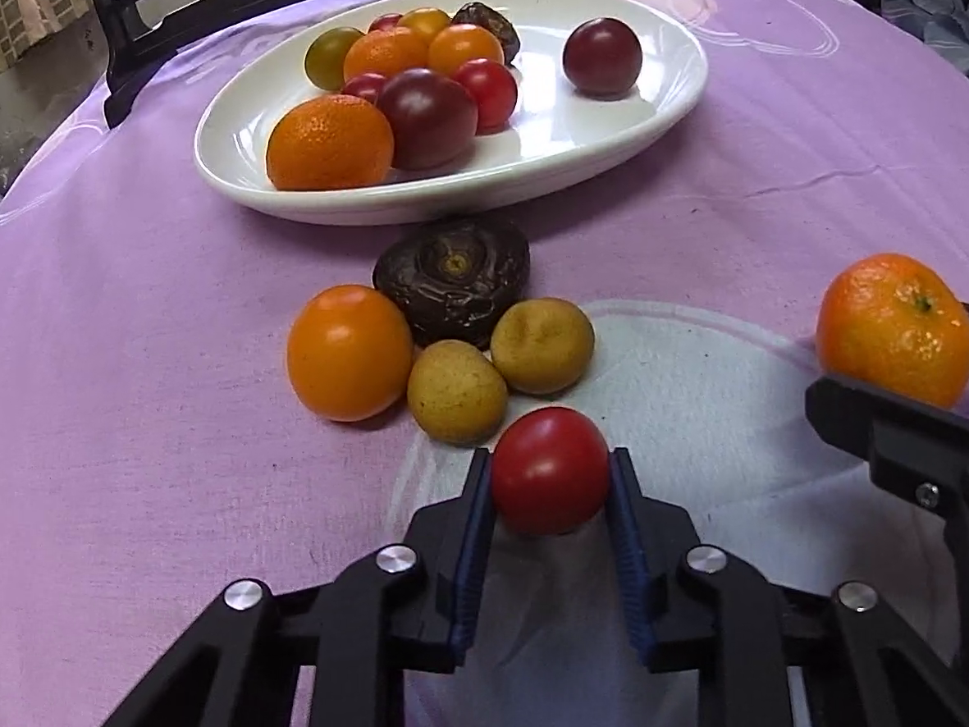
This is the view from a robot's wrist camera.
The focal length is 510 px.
Of the two, the orange tomato at <349, 353> and the dark wrinkled fruit at <451, 281>, which one is farther back? -> the dark wrinkled fruit
Does the small red tomato at <549, 482> measure less than 5.2cm from side to side? True or false? -> true
The small red tomato at <549, 482> — depth? No need to be exact. -> 10cm
Distance from the white oval plate at <638, 128> to the orange tomato at <349, 353>? No need to be exact. -> 11cm
